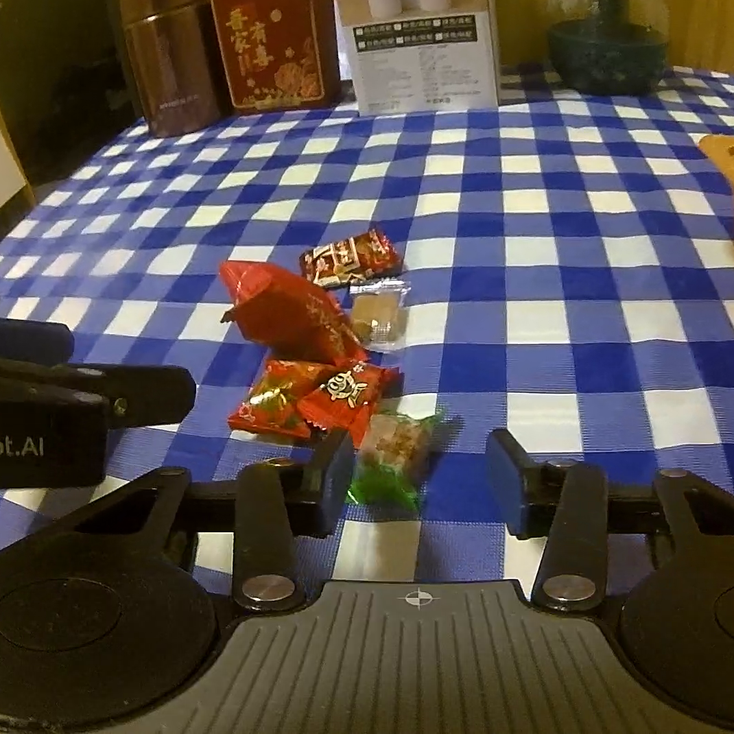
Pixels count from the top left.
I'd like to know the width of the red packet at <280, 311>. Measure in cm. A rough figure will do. 3 cm
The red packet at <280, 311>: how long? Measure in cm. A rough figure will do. 7 cm
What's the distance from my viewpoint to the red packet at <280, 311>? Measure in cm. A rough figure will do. 20 cm
